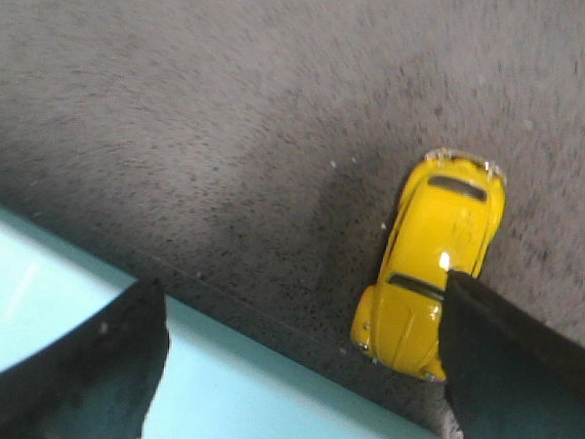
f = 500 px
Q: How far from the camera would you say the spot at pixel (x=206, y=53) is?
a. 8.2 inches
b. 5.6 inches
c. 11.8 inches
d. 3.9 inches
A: c
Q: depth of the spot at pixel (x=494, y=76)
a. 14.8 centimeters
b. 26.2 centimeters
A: b
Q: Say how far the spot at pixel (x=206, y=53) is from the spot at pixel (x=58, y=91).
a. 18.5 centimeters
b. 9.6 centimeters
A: b
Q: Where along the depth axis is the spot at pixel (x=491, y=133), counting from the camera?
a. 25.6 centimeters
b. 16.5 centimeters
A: a
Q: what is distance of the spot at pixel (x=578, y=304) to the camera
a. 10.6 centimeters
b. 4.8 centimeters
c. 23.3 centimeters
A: c
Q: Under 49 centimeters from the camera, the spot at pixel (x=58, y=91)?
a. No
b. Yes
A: b
